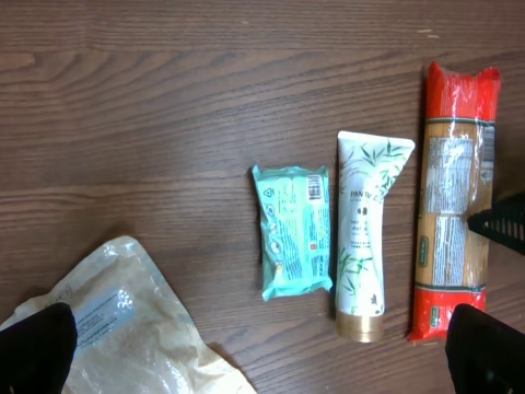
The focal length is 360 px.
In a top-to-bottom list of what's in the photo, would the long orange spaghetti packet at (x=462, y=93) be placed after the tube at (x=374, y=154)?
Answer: no
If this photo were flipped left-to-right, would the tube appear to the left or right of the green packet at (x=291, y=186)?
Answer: left
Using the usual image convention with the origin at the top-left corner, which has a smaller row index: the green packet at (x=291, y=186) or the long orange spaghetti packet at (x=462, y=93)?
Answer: the long orange spaghetti packet
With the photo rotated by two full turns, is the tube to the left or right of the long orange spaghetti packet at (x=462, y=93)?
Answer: left
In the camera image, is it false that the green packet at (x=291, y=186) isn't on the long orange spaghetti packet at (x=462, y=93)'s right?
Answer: no
